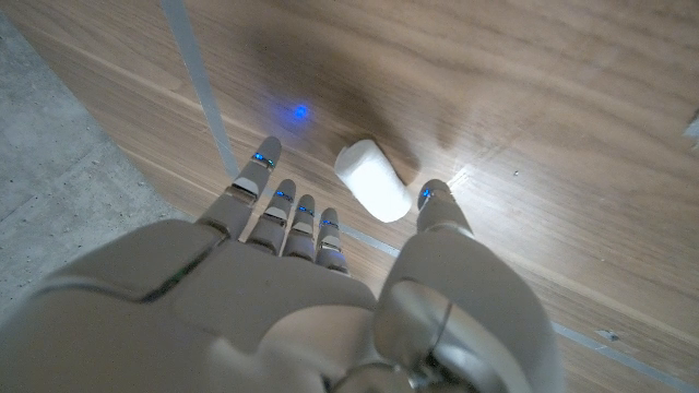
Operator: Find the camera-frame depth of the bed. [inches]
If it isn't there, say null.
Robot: null
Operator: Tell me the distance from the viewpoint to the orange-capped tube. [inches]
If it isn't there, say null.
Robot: null
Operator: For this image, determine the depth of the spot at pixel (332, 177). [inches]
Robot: 9
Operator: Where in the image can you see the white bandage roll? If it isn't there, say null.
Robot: (374, 181)
